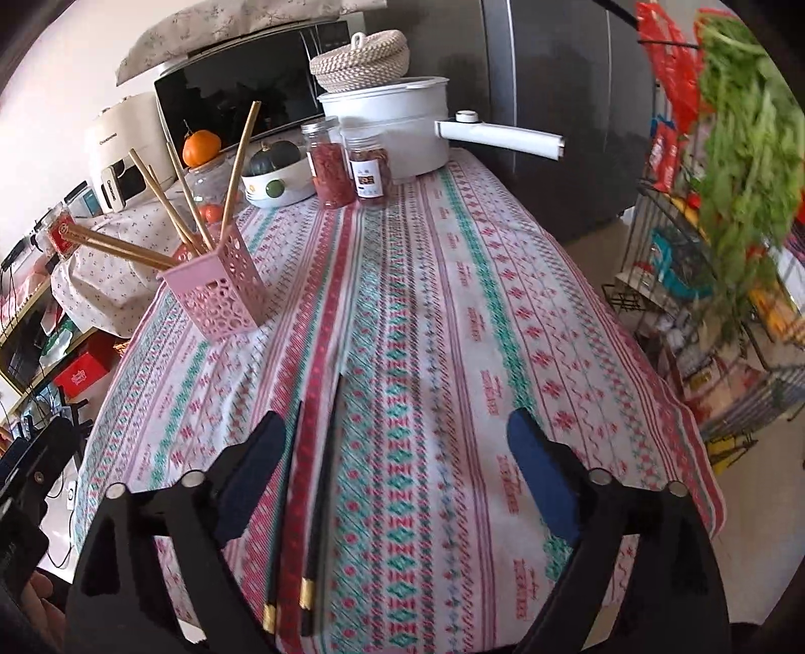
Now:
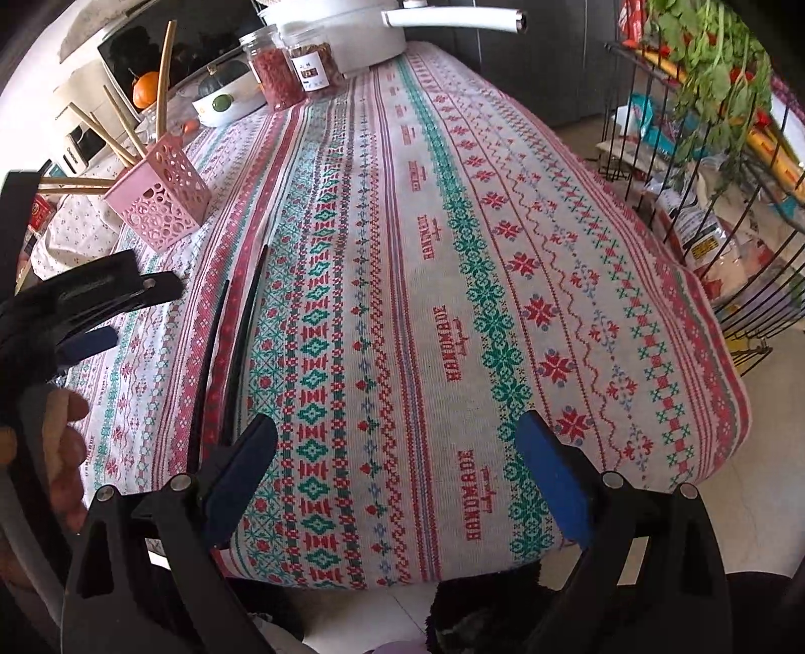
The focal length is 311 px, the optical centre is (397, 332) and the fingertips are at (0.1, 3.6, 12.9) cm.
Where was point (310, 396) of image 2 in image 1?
[398, 521]
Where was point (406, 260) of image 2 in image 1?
[475, 414]
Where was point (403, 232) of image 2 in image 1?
[470, 385]
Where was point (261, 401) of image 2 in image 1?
[349, 521]
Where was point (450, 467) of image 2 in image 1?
[509, 571]
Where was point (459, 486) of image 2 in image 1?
[514, 583]
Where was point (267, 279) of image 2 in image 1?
[345, 409]
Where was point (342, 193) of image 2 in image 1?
[410, 333]
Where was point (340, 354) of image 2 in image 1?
[424, 490]
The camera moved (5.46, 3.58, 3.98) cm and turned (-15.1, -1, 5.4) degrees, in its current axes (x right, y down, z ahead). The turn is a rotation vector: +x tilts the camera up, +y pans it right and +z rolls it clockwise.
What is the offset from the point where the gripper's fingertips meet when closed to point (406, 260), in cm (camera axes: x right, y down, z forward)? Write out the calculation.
Match in image 1: (475, 414)
Lens distortion: small
Corrected for the turn = (475, 414) rotated by (15.1, 1, -5.4) degrees = (482, 323)
Shift in x = 482 - 406 = 76 px
Pixels from centre = 482 - 397 = 85 px
Depth = (focal length * move right - pixels from centre * move ahead) / shift = (311 * 5.46 - 85 * 3.98) / 76 = (1698.06 - 338.3) / 76 = 1359.76 / 76 = 17.9 cm
Right of the camera = (x - centre x) * depth / focal length = (406 - 397) * 17.9 / 311 = 0.5 cm
Down from the camera = (y - centre y) * depth / focal length = (260 - 332) * 17.9 / 311 = -4.1 cm
Offset = (right, down, depth) - fingertips = (0.5, -4.1, 17.9) - (0.1, 3.6, 12.9) = (0.4, -7.7, 5.0) cm
Would closing now pinch that exact spot? no
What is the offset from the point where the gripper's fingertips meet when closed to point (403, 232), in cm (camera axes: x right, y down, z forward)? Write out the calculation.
Match in image 1: (470, 385)
Lens distortion: small
Corrected for the turn = (470, 385) rotated by (15.1, 1, -5.4) degrees = (476, 295)
Shift in x = 476 - 403 = 73 px
Pixels from centre = 476 - 397 = 79 px
Depth = (focal length * move right - pixels from centre * move ahead) / shift = (311 * 5.46 - 79 * 3.98) / 73 = (1698.06 - 314.42) / 73 = 1383.64 / 73 = 19.0 cm
Right of the camera: about 0.4 cm
Down from the camera: about -6.4 cm
Offset = (right, down, depth) - fingertips = (0.4, -6.4, 19.0) - (0.1, 3.6, 12.9) = (0.3, -10.0, 6.1) cm
Would closing now pinch that exact spot? no
